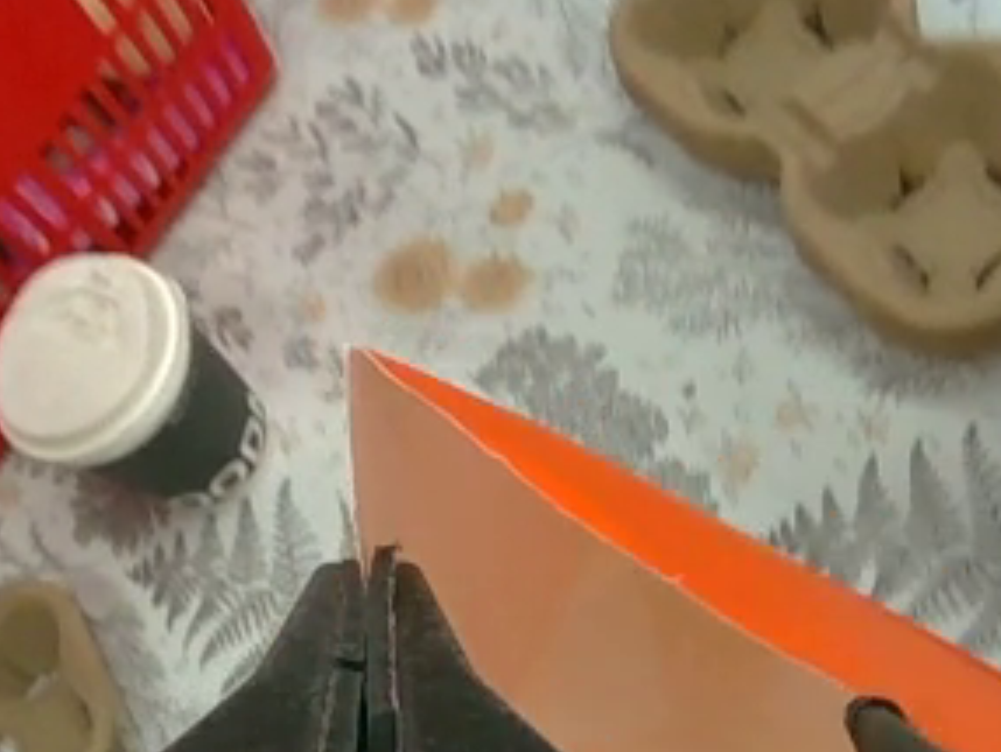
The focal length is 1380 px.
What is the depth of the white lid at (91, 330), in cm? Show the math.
True size ≈ 8.7 cm
Edge pixels: (91, 257), (91, 466)
Size in the image = 466 − 257 = 209 px
Distance from the camera = focal length × true size ÷ size in the image = 1380 × 8.7 ÷ 209 = 57.4 cm
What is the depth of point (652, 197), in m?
0.602
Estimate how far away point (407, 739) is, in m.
0.094
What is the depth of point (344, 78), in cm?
70.1
